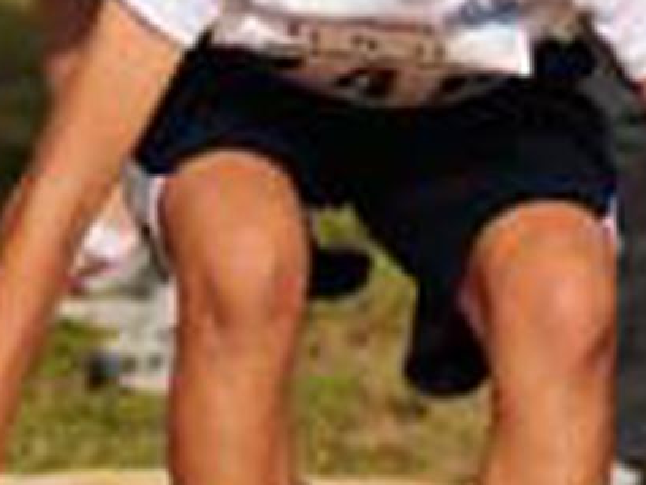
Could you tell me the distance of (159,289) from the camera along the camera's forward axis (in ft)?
43.4

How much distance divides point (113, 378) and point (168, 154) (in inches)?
162

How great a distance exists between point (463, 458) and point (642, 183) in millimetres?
939

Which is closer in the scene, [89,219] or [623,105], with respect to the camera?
[89,219]

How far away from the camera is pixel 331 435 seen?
40.1 ft

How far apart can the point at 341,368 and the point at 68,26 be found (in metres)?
0.71

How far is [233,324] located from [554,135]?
0.58m

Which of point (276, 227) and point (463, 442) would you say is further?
point (463, 442)

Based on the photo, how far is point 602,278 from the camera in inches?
322

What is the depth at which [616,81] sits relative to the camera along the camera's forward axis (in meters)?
11.1

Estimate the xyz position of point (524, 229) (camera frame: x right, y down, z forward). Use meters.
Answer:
(0.21, -0.01, 8.31)

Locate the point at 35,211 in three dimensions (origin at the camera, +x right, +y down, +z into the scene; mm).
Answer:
(-274, -29, 7720)

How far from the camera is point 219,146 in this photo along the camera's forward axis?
27.6 ft

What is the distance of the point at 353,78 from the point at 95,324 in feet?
15.7

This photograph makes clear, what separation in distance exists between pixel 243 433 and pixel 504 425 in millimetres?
280

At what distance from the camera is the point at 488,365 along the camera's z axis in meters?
8.53

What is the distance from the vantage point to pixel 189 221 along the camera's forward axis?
8220mm

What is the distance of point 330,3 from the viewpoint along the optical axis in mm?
8056

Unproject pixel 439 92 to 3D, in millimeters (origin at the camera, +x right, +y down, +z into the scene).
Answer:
(121, -156, 8418)

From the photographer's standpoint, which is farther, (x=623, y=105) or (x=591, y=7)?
(x=623, y=105)

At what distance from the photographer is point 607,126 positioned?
1037 centimetres
